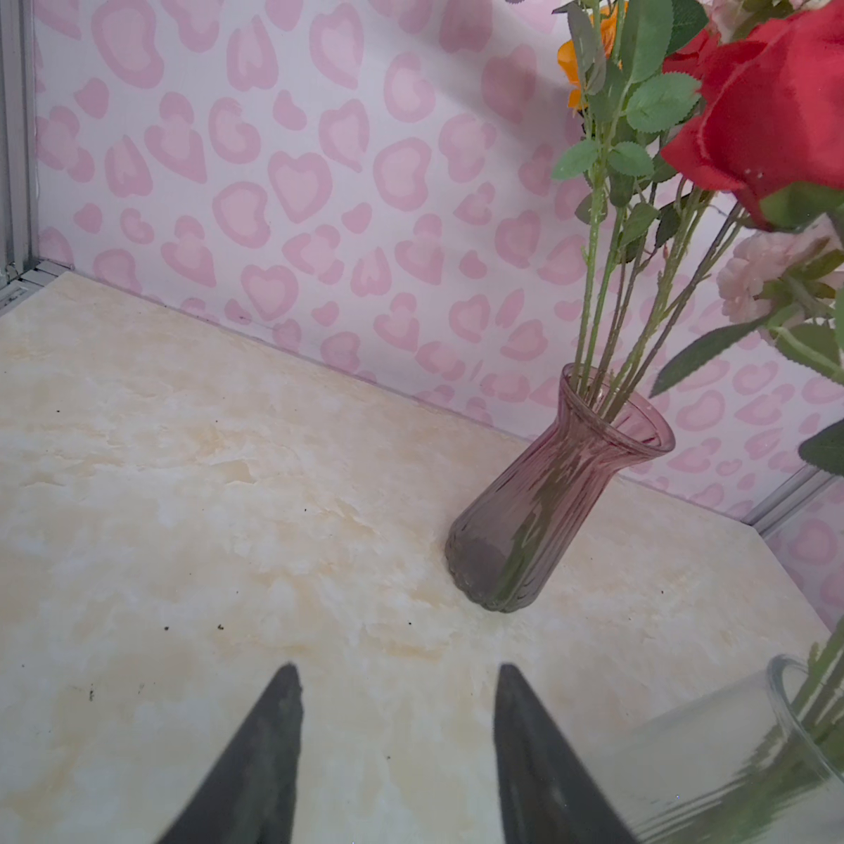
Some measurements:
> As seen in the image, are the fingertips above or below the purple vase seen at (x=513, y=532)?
Below
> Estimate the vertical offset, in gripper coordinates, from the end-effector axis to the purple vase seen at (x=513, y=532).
0.182 metres down
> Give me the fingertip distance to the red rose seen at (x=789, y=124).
Around 0.167 metres
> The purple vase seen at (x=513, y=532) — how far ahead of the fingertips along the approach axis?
Around 0.271 metres
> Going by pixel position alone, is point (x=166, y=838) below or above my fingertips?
Below
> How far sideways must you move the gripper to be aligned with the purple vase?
0.109 metres right
